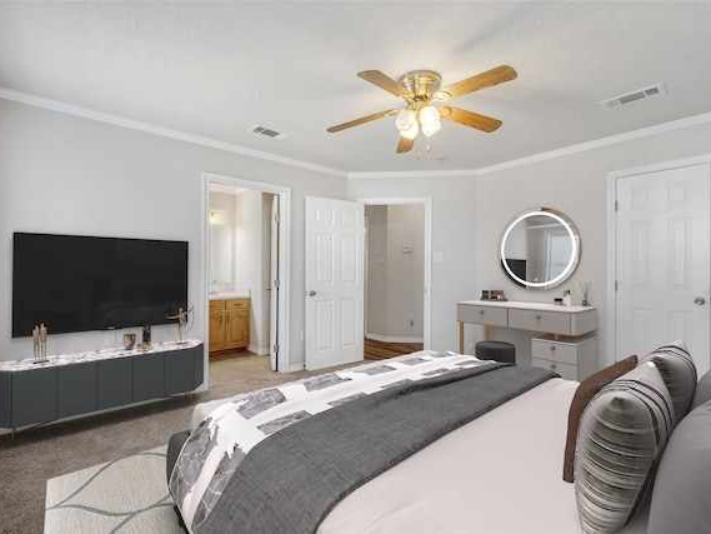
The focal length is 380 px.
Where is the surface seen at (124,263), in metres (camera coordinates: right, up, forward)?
(-1.94, 0.03, 3.13)

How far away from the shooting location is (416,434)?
51.9 inches

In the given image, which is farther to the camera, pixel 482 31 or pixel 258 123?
pixel 258 123

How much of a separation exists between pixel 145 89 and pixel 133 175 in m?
0.87

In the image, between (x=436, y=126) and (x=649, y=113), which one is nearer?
(x=436, y=126)

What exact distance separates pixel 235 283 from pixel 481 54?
186 inches

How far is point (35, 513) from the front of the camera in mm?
1826

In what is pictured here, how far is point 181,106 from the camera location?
2938 millimetres

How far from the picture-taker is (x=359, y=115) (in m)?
3.12

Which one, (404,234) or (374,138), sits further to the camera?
(404,234)

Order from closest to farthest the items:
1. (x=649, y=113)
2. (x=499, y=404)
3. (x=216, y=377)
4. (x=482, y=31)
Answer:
(x=499, y=404), (x=482, y=31), (x=649, y=113), (x=216, y=377)

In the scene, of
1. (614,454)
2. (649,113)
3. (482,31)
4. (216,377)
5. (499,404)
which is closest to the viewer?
(614,454)

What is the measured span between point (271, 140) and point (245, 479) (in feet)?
10.6

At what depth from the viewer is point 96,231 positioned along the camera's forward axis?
9.99 feet

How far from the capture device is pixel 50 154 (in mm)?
2844

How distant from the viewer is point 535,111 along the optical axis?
10.2 ft

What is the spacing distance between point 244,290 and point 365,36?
4273mm

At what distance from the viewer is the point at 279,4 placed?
1.82 meters

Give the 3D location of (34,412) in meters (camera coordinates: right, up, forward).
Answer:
(-2.17, -0.98, 2.50)

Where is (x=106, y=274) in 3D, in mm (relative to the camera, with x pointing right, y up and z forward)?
(-2036, -62, 3039)

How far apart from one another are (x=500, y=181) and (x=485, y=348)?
84.5 inches

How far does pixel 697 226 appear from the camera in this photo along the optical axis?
330 cm

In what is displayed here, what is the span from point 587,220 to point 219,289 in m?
4.96
